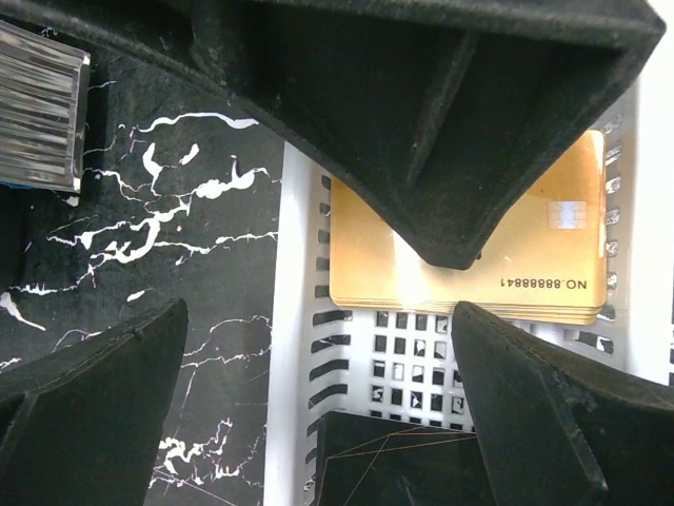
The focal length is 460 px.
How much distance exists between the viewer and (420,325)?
0.568ft

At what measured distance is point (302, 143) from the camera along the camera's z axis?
0.302 feet

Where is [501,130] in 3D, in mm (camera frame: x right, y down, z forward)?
(31, -23, 87)

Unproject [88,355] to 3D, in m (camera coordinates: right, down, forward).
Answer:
(-0.052, 0.022, 0.094)

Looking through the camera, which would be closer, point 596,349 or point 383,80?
point 383,80

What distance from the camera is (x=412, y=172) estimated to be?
100mm

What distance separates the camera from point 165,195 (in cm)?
20.6

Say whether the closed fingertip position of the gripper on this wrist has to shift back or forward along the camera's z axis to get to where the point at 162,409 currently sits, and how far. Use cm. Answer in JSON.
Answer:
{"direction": "back", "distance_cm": 2.2}

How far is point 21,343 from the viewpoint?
22.3cm

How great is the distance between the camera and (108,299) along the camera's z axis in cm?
21.1

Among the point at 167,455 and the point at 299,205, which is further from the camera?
the point at 167,455

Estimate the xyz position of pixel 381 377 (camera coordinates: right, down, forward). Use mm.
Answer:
(17, 47, 173)

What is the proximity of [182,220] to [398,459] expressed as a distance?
133 mm

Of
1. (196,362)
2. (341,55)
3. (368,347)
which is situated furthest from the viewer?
(196,362)

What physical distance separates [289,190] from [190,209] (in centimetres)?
7.6

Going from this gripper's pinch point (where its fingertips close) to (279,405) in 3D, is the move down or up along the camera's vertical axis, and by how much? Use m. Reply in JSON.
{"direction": "down", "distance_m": 0.029}

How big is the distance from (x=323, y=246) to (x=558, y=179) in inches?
3.05

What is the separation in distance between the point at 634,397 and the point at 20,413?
9.5cm

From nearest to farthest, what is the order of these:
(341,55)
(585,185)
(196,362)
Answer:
1. (341,55)
2. (585,185)
3. (196,362)

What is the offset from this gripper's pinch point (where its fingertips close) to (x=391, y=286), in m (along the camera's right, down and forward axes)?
(0.025, -0.008, 0.006)

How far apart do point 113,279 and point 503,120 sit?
18.9cm

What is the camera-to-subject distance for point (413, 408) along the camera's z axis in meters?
0.169

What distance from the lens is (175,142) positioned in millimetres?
206

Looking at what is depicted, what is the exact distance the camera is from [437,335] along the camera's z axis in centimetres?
16.7

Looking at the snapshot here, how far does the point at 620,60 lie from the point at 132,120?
0.677 feet

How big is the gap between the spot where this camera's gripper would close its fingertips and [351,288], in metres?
0.017

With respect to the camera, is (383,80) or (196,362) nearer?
(383,80)
